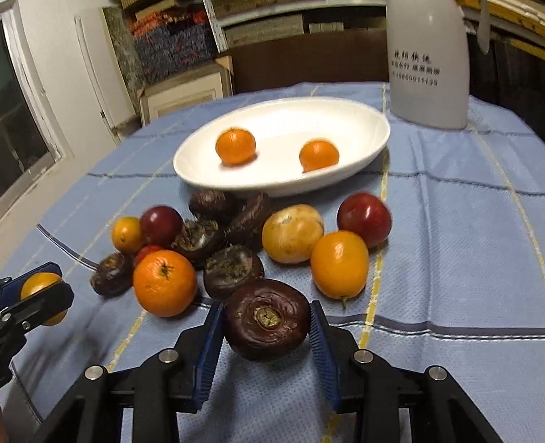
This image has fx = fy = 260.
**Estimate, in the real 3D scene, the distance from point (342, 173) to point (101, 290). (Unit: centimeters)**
22.9 centimeters

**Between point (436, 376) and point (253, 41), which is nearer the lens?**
point (436, 376)

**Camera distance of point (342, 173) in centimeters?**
20.6 centimeters

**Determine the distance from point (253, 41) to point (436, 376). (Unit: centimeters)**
136.6 centimeters

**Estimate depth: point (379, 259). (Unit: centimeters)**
16.7 centimeters

